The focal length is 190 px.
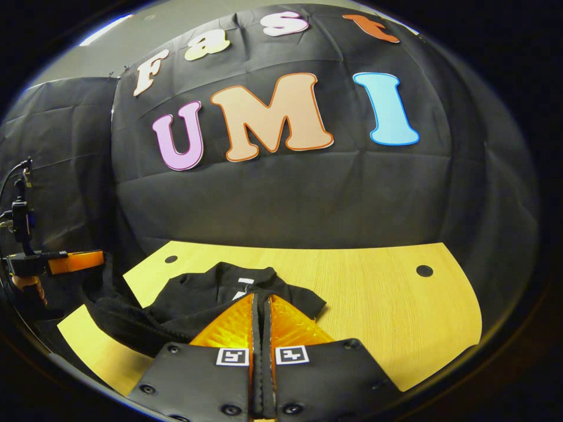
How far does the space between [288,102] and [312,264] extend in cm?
56.5

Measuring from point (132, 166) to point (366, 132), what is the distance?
106.0 centimetres

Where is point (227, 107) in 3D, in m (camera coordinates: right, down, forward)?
(-0.169, -0.411, 0.562)

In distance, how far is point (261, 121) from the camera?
0.56 metres

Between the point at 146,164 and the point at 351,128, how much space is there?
34.47 inches

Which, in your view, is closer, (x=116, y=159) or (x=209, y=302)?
(x=209, y=302)

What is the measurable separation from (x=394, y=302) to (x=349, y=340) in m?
0.39

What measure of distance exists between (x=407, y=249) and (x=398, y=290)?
0.22 m

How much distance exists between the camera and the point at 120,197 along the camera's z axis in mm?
871

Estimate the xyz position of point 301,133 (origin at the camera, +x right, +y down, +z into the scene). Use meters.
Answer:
(0.069, -0.272, 0.558)

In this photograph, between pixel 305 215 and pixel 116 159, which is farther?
pixel 116 159

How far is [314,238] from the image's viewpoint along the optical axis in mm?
656

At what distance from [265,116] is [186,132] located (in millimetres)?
330

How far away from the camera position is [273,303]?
11.8 centimetres

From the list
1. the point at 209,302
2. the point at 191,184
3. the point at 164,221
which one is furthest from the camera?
the point at 164,221

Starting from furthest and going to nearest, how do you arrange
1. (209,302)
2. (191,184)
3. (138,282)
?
(191,184)
(138,282)
(209,302)

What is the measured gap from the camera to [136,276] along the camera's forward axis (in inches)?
20.67

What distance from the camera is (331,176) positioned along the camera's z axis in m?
0.58

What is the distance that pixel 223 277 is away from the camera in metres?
0.51

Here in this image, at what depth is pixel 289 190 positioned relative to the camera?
2.065ft

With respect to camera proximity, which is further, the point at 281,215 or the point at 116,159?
the point at 116,159

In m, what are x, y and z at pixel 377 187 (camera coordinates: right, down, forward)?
(0.303, -0.088, 0.551)

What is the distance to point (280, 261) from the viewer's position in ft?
1.92
